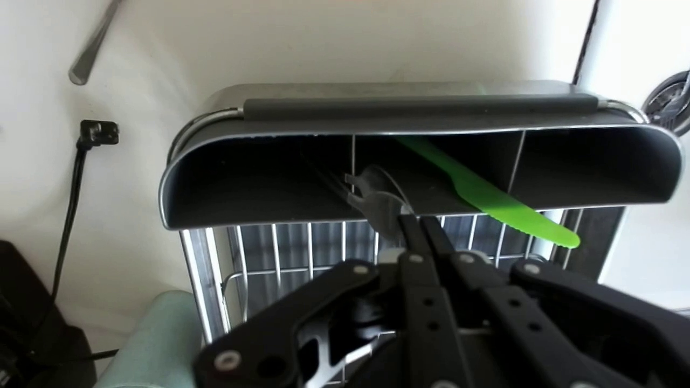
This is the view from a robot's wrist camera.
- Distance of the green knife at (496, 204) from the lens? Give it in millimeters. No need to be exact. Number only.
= 234
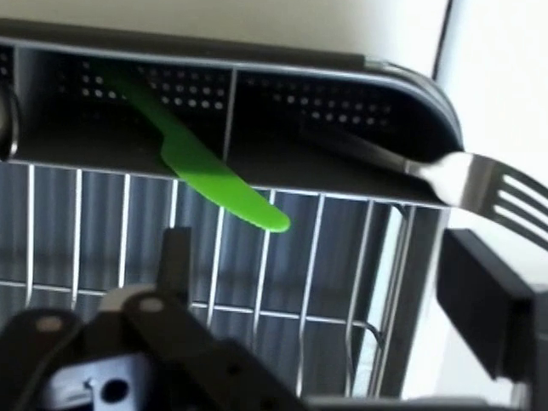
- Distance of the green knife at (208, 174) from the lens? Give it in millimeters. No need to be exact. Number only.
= 274
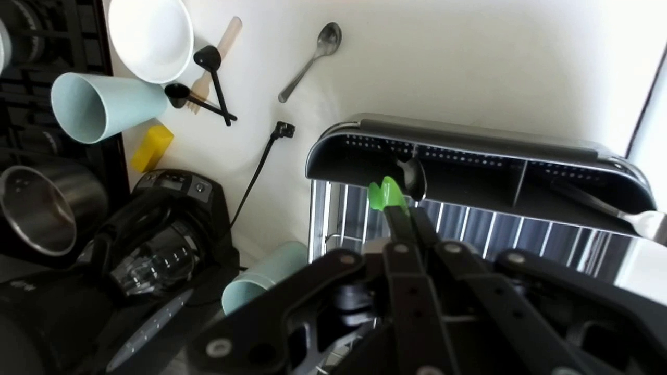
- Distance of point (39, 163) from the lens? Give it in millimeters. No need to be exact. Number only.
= 686
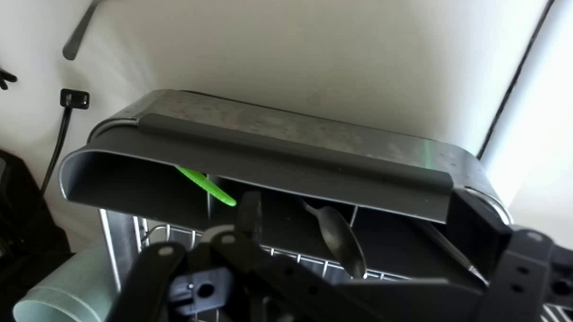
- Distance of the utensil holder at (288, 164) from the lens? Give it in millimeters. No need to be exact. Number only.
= 213
